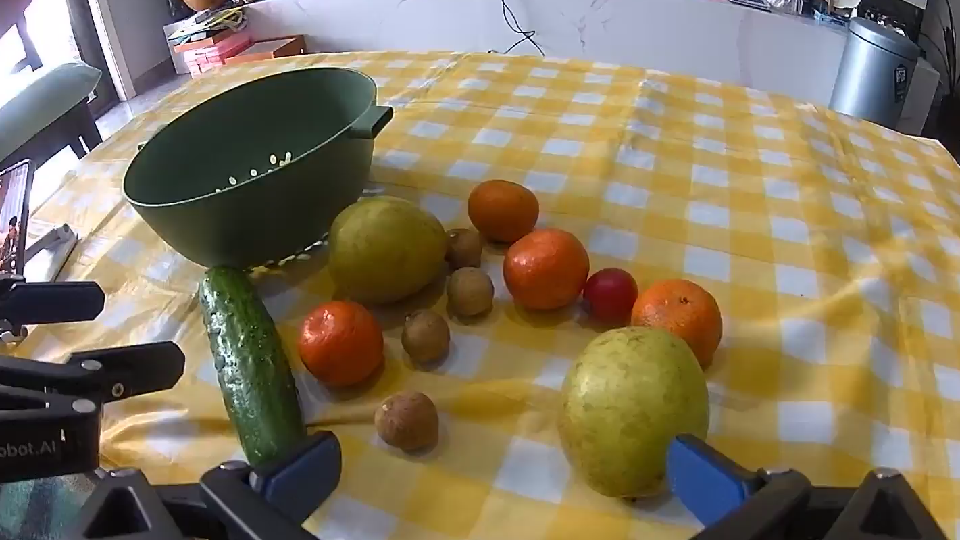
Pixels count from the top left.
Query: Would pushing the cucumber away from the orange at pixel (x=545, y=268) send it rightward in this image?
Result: no
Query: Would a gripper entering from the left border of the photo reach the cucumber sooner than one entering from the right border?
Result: yes
